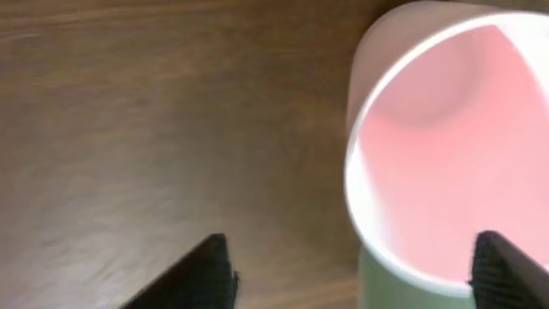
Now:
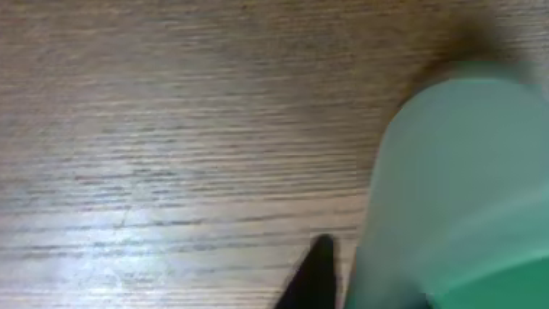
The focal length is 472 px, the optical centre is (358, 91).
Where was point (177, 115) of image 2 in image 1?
hidden
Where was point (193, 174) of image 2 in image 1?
hidden
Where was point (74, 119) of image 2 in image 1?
[139, 267]
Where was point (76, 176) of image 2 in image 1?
hidden
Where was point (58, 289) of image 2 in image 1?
out of view
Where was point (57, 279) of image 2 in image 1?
out of view
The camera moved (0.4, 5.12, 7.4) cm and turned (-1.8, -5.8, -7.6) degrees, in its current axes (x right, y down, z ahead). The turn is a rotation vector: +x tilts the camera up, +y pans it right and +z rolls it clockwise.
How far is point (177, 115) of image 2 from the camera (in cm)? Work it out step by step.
In image 1: hidden, so can't triangulate
Estimated depth ≈ 14.6 cm
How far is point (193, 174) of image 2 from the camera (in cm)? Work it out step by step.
In image 1: hidden, so can't triangulate
Estimated depth ≈ 15.4 cm
